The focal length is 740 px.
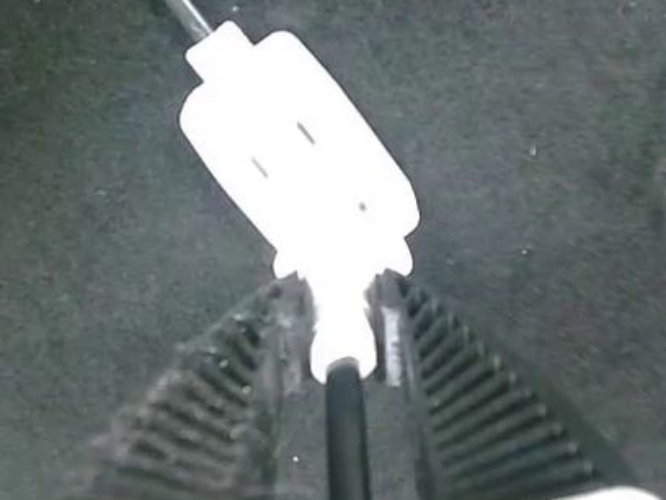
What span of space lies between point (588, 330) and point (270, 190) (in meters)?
0.095

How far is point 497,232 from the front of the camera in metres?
0.177

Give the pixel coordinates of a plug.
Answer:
(340, 330)

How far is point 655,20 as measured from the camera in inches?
6.09

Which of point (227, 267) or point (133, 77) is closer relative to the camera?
point (133, 77)

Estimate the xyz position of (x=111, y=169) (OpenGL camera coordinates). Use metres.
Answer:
(-0.049, 0.018, -0.168)

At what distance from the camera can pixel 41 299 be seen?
0.181 metres

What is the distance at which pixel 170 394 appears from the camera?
0.327 feet

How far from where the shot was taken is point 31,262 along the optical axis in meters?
0.177

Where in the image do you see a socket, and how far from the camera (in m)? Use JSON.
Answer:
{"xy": [306, 152], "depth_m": 0.148}

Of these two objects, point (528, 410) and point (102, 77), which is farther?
point (102, 77)

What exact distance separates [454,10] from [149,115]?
69 mm

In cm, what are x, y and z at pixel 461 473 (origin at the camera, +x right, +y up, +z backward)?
(1.5, -2.6, -8.8)

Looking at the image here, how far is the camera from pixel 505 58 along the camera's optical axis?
0.518 ft

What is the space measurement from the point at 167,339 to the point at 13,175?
0.169 feet

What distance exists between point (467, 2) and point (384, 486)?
13.1 cm

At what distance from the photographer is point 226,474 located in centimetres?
8.9

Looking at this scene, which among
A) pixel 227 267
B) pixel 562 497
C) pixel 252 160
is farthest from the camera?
pixel 227 267

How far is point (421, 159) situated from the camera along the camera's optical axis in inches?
6.63
